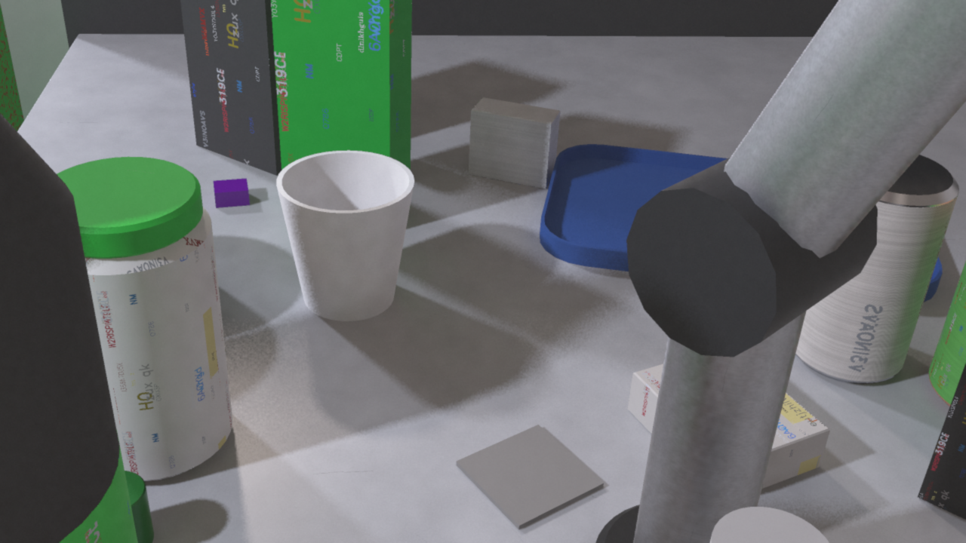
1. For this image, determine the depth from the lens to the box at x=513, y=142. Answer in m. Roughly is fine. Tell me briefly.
About 0.77 m.
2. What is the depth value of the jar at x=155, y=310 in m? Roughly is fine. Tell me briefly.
Depth: 0.45 m.
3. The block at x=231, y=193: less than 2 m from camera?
Yes
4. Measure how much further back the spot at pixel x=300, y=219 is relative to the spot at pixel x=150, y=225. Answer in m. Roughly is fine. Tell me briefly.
About 0.15 m.
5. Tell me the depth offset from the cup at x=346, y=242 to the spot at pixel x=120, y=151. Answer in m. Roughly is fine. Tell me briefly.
The spot at pixel x=120, y=151 is farther by 0.22 m.
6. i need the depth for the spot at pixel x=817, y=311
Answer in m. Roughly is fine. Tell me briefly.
Roughly 0.59 m from the viewpoint.
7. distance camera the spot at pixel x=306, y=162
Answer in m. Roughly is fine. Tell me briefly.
Approximately 0.63 m.
